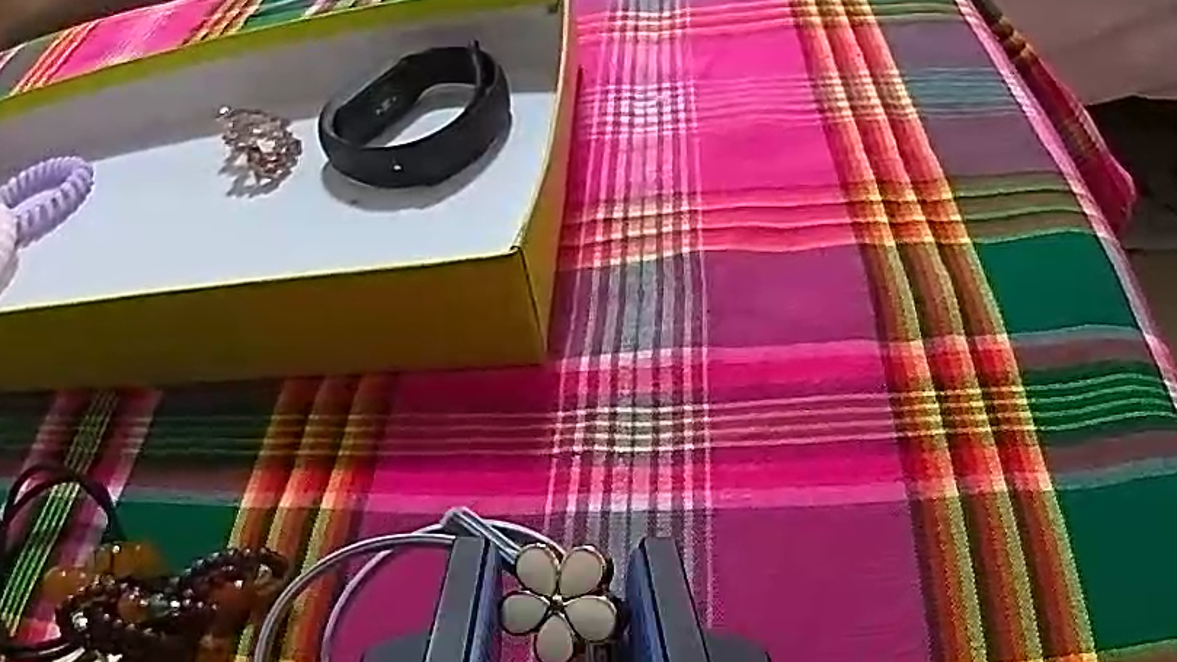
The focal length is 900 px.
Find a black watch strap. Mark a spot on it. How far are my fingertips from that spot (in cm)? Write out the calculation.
Where the fingertips would meet: pixel (562, 590), depth ~ 12.9 cm
Black watch strap: pixel (435, 156), depth ~ 25.8 cm
Forward = object depth - fingertip depth = 25.8 - 12.9 = 12.9 cm
Right of the fingertips ~ -3.6 cm
Down from the fingertips ~ -9.1 cm
Distance = sqrt(forward**2 + right**2 + down**2) = sqrt(12.9**2 + (-3.6)**2 + (-9.1)**2) = 16.2 cm
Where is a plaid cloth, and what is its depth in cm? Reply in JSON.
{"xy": [840, 229], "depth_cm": 22.1}
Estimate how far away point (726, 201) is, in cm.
23.6
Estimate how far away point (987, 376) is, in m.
0.179
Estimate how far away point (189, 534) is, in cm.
18.6
